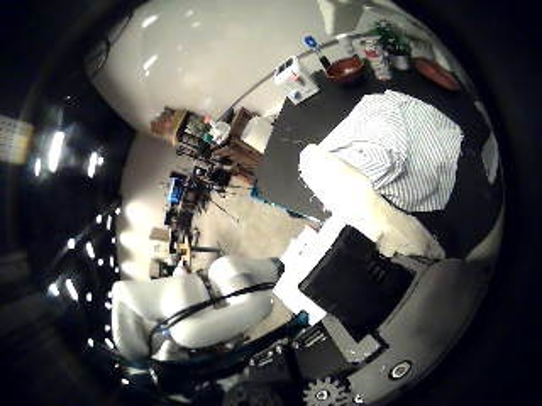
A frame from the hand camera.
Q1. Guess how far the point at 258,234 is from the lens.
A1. 179.2 centimetres or so.

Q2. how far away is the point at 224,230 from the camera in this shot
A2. Estimated at 261.1 centimetres.

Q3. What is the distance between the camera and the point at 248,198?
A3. The depth is 221.8 centimetres.

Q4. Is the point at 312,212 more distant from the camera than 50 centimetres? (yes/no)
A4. No

